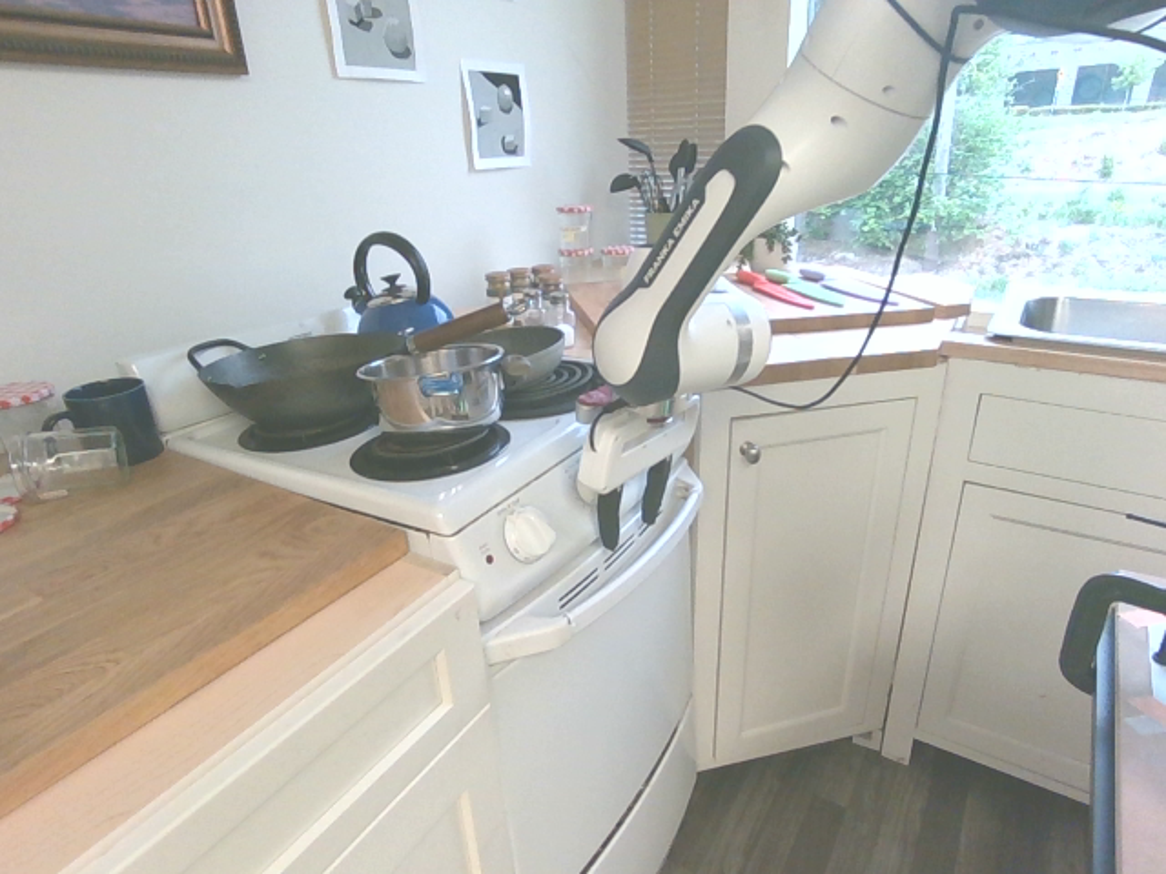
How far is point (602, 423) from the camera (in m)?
0.747
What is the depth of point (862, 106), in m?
0.502
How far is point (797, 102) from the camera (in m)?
0.523
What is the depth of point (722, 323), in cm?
65.3
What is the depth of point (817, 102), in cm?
51.4
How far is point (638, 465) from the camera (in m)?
0.809
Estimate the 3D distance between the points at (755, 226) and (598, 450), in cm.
29.0
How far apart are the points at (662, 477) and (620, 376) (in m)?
0.276
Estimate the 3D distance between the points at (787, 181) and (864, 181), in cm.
6.6
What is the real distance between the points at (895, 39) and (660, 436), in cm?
45.7
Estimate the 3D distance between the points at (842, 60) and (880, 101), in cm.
3.8
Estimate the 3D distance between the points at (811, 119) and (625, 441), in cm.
36.7
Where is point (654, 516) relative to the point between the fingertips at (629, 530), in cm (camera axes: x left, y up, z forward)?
-3.3, 1.6, 2.0
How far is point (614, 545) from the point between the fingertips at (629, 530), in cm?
4.9
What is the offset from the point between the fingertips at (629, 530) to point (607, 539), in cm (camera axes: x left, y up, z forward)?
2.8, -0.5, -4.1
